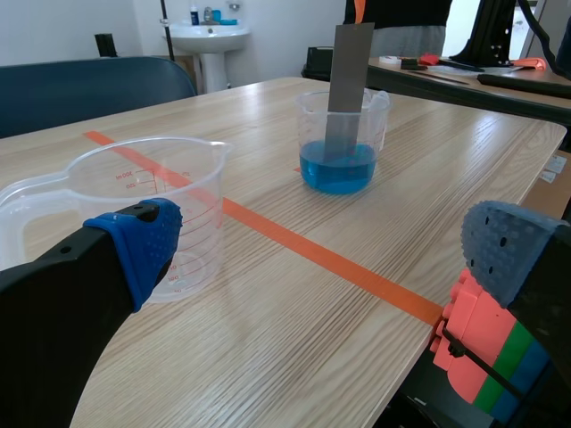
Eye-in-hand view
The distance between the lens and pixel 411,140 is 0.503 m.
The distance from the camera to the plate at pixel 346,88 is 0.318 m.
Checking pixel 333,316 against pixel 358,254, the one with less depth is pixel 333,316.
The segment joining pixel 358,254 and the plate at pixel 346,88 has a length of 0.152 m.
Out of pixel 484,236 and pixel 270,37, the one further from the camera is pixel 270,37.
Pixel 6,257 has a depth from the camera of 0.183 m.
